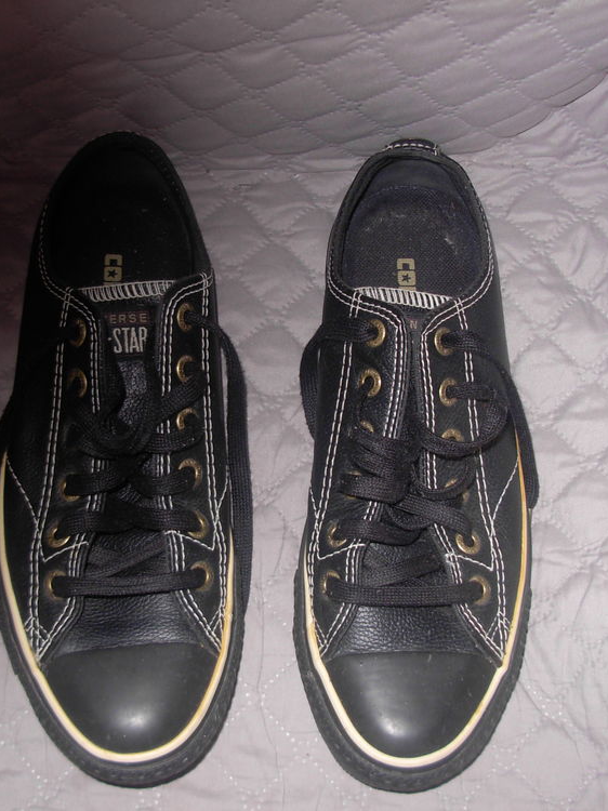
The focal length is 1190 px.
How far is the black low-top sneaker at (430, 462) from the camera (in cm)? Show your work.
Opposite edges: (430, 141), (405, 791)
Real size across the line of sight ≈ 28.9 cm
Apparent size = √((430 - 405)² + (791 - 141)²) = 650 px
Distance from the camera = focal length × real size / apparent size = 1190 × 28.9 / 650 = 52.9 cm
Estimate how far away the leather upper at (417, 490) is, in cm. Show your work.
Opposite edges: (417, 138), (417, 768)
Real size across the line of sight ≈ 27.9 cm
Apparent size = 768 - 138 = 630 px
Distance from the camera = focal length × real size / apparent size = 1190 × 27.9 / 630 = 52.7 cm
